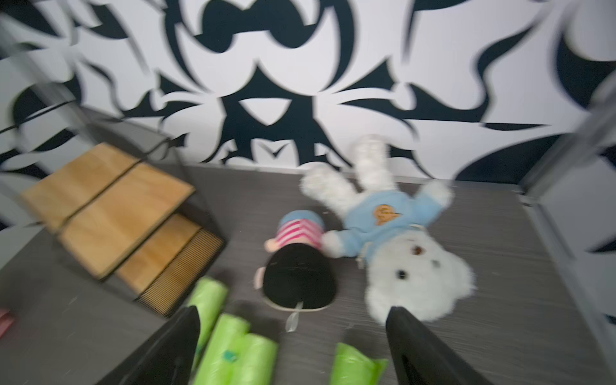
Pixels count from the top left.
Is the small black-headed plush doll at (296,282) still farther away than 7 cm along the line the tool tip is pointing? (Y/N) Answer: Y.
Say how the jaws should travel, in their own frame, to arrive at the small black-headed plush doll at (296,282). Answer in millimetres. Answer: 2 to the left, 149 down, 155 forward
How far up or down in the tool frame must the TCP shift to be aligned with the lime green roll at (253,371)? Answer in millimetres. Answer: 233 down
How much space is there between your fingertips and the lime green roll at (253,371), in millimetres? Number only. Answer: 258
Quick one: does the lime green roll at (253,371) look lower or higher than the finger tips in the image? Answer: Lower.
